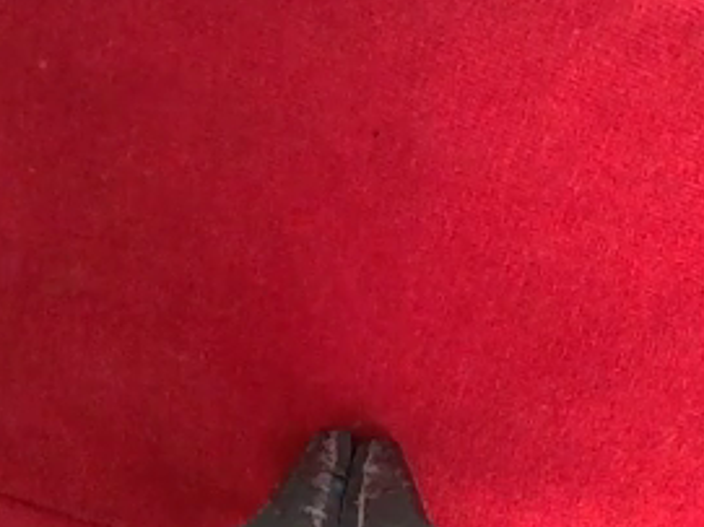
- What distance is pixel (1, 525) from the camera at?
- 0.15 m.
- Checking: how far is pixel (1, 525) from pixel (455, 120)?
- 0.09 m.
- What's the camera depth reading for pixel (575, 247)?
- 0.13 m.
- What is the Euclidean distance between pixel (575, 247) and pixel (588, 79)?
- 0.02 m.
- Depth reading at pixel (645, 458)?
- 0.14 m.
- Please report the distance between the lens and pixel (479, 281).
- 0.13 m.
